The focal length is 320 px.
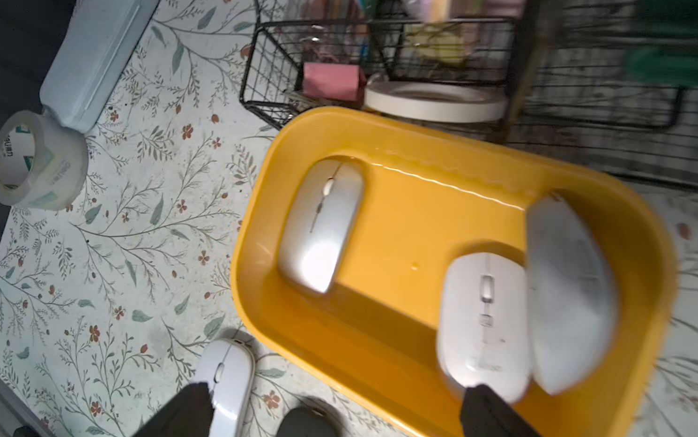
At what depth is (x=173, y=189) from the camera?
0.352 meters

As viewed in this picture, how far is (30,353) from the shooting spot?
1.315 ft

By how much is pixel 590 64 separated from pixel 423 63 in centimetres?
11.8

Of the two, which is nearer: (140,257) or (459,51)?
(459,51)

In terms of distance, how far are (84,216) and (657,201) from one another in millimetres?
574

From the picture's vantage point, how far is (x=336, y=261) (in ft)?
0.843

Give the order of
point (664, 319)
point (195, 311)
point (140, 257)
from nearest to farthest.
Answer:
point (664, 319), point (195, 311), point (140, 257)

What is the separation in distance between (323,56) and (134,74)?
29.0 cm

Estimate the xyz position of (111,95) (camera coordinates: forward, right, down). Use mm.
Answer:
(403, -310, -149)

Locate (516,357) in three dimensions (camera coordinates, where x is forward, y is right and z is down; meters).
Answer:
(0.207, 0.108, 0.084)

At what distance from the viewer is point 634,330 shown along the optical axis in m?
0.165

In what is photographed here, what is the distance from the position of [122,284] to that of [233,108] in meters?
0.233

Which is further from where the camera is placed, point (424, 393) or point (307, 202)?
point (307, 202)

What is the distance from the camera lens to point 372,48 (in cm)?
24.3

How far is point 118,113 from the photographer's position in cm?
39.5

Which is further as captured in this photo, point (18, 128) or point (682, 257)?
point (18, 128)

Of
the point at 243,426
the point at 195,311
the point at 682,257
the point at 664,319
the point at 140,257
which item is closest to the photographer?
the point at 664,319

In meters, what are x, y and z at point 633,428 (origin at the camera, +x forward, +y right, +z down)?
(0.205, 0.180, 0.124)

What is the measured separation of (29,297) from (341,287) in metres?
0.453

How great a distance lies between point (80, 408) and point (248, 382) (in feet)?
0.824

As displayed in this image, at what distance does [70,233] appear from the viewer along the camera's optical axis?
40.1 cm

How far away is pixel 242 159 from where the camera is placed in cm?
32.6

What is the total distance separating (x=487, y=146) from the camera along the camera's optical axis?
0.618 ft
